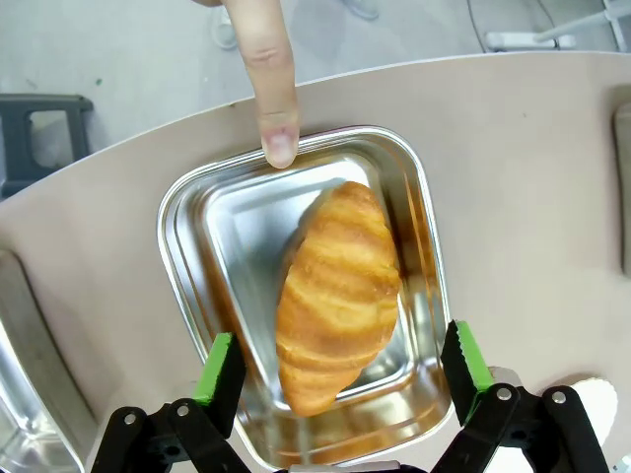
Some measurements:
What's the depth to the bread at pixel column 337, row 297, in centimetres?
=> 18 cm
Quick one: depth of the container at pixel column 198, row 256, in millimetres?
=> 189 mm
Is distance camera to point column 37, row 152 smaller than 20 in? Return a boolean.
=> false
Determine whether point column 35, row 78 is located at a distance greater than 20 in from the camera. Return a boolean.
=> true
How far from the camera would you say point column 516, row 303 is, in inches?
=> 10 in
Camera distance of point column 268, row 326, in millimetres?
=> 222 mm
